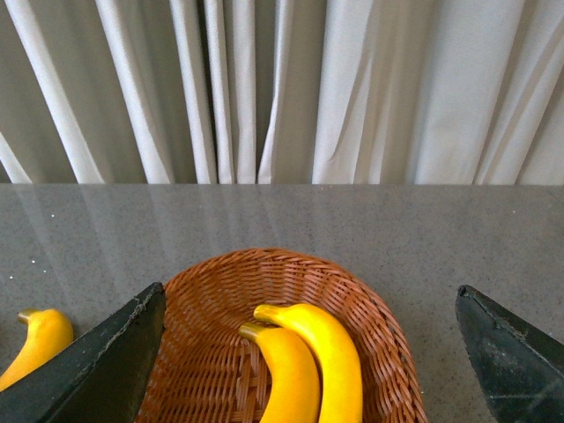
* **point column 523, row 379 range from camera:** 7.5 cm
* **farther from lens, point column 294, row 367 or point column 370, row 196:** point column 370, row 196
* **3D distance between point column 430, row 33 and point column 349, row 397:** 50.1 cm
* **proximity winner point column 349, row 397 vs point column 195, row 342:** point column 349, row 397
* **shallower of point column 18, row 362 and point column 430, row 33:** point column 18, row 362
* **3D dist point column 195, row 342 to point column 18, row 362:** 15.1 cm
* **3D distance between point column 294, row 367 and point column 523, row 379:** 22.9 cm
